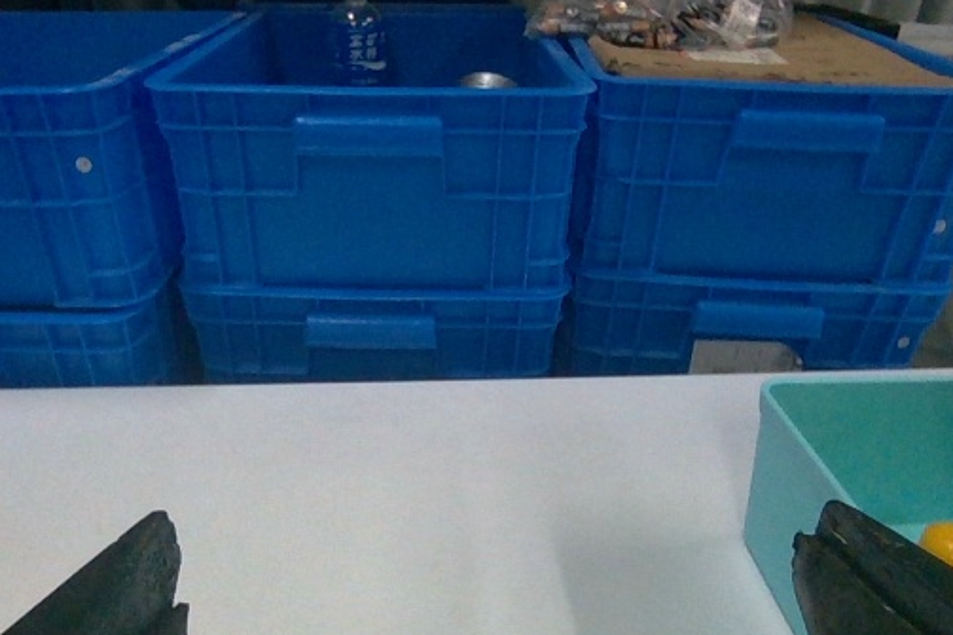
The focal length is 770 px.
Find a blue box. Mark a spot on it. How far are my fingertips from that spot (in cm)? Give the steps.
Where the fingertips would meet: pixel (497, 522), depth ≈ 10.0 cm
Blue box: pixel (419, 182), depth ≈ 56.4 cm
Forward = object depth - fingertip depth = 56.4 - 10.0 = 46.4 cm
Right of the fingertips ≈ -1.7 cm
Down from the fingertips ≈ -14.5 cm
Straight-line distance = √(forward² + right² + down²) = √(46.4² + (-1.7)² + (-14.5)²) = 48.6 cm
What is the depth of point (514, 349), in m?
0.641
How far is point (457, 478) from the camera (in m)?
0.497
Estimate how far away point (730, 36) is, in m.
0.746
